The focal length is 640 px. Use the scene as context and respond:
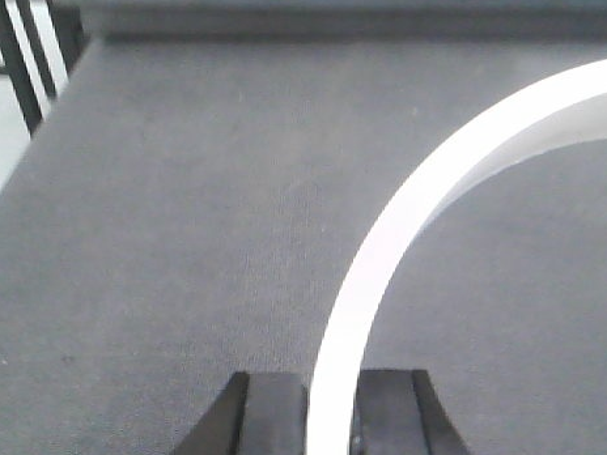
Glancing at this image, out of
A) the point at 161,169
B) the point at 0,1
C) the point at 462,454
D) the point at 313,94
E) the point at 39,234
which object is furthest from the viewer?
the point at 0,1

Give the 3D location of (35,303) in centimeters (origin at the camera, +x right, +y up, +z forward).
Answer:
(-20.9, -6.0, 51.3)

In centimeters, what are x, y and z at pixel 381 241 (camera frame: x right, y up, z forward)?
(1.4, -0.2, 11.8)

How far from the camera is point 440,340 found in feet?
1.56

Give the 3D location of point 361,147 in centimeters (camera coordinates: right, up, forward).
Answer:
(6.0, 8.5, 67.5)

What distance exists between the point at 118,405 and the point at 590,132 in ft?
1.26

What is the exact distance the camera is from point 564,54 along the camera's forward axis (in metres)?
0.82

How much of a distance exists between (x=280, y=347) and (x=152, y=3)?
54.3 centimetres

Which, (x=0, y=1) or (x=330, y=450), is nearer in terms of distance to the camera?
(x=330, y=450)

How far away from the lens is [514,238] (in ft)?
1.84

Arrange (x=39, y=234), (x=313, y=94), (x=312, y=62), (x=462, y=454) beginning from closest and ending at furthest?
(x=462, y=454)
(x=39, y=234)
(x=313, y=94)
(x=312, y=62)

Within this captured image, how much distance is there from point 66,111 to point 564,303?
1.841 ft

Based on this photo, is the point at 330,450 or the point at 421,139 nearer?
the point at 330,450

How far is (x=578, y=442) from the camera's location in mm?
410

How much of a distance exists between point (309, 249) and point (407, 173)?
0.14 metres

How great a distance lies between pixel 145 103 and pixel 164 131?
6.4 cm

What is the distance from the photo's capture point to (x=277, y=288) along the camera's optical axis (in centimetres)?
52.1

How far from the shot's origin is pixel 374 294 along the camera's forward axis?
11.4cm

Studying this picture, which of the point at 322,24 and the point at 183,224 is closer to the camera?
the point at 183,224

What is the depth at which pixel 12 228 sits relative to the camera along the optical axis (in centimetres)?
58.6

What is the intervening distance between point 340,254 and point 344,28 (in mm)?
413

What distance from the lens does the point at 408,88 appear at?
76.5cm

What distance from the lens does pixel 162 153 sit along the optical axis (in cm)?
67.2
